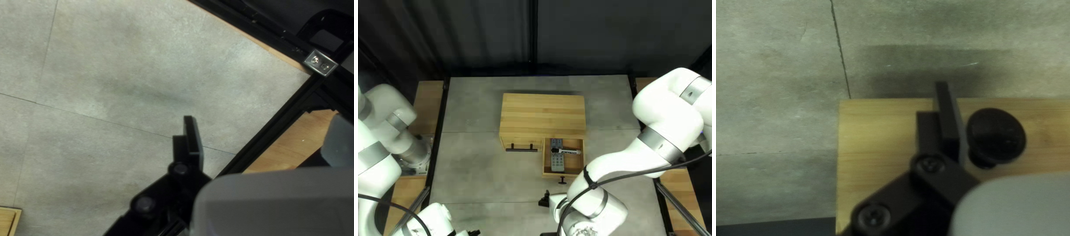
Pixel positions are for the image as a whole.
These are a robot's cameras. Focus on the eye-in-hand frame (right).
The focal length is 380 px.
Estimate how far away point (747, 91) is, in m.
0.35
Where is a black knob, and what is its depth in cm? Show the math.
Position in the image: (997, 136)
Edges: (993, 108), (999, 164)
Span in the image = √((999 − 993)² + (164 − 108)²) = 56 px
Actual span ≈ 2.9 cm
Distance = focal length × actual span / span in the image = 380 × 2.9 / 56 = 19.7 cm
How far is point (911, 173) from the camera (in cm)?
10.8
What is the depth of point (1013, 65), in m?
0.34
